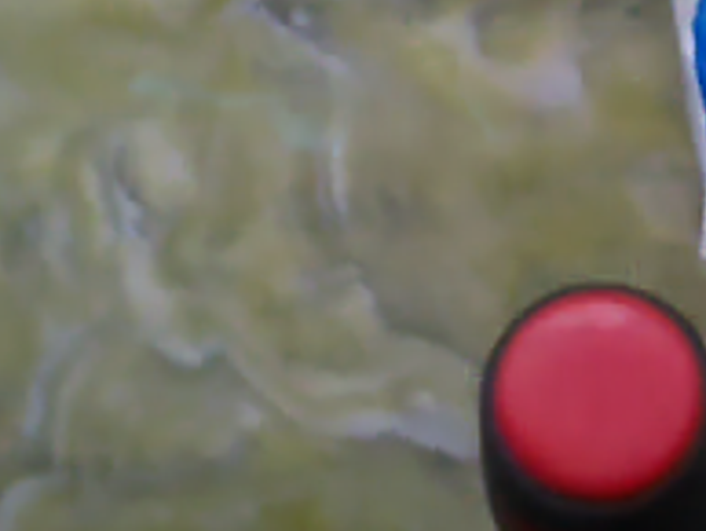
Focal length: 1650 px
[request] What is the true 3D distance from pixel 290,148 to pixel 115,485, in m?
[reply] About 0.146 m.
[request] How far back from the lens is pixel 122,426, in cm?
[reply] About 65.7 cm.
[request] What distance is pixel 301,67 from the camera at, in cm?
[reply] About 61.9 cm.
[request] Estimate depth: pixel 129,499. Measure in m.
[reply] About 0.661 m.
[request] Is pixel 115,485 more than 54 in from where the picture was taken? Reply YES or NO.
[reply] NO.
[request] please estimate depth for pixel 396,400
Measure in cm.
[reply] About 62.9 cm.
